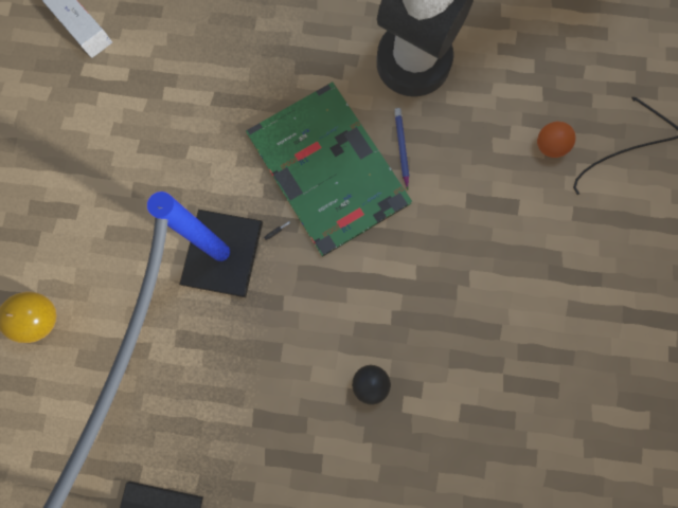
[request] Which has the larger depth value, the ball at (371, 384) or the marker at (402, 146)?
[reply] the marker
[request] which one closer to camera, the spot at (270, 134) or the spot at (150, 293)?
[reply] the spot at (150, 293)
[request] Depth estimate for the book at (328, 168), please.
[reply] 81.6 cm
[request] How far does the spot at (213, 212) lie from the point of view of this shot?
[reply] 80.6 cm
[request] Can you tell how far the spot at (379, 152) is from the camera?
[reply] 82.0 cm
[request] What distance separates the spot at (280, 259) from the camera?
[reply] 80.3 cm
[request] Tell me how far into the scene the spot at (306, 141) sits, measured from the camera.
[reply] 82.6 cm
